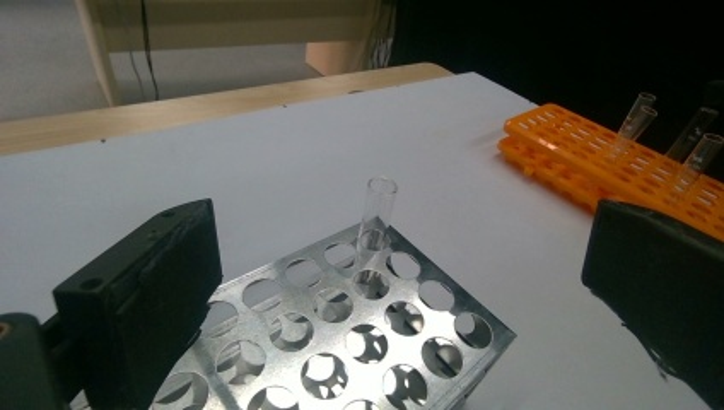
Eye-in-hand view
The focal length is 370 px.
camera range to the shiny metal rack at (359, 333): 16.4 centimetres
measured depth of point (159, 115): 43.8 centimetres
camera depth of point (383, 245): 20.6 centimetres
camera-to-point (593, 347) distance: 26.5 centimetres
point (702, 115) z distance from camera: 36.6 centimetres
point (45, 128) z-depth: 38.3 centimetres
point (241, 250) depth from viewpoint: 28.0 centimetres
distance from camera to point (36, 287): 23.1 centimetres
